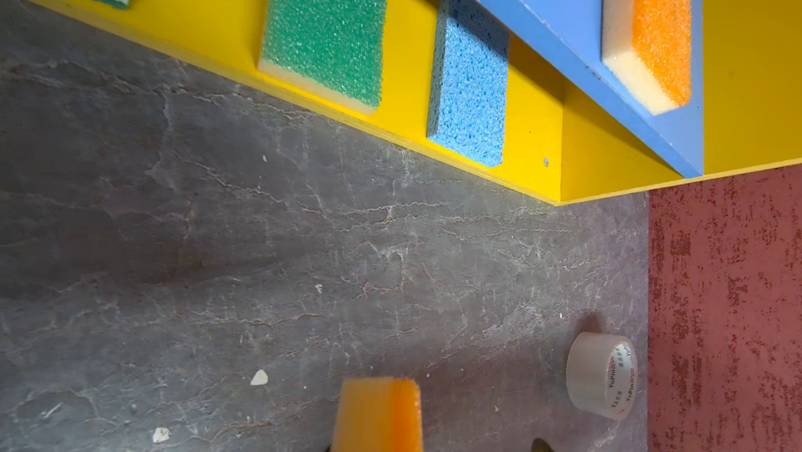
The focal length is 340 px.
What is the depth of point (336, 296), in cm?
23.1
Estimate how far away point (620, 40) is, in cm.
16.3
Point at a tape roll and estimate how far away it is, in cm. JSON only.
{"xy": [600, 363], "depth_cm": 38.9}
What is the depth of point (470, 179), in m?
0.315
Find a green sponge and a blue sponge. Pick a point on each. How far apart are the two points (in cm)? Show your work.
Green sponge: at (326, 4), depth ≈ 19.7 cm
Blue sponge: at (470, 71), depth ≈ 27.9 cm
Offset across the image ≈ 9.2 cm
Depth offset = 27.9 - 19.7 = 8.2 cm
Total distance = sqrt(offset across the image^2 + depth offset^2) = sqrt(9.2^2 + 8.2^2) = 12.3 cm
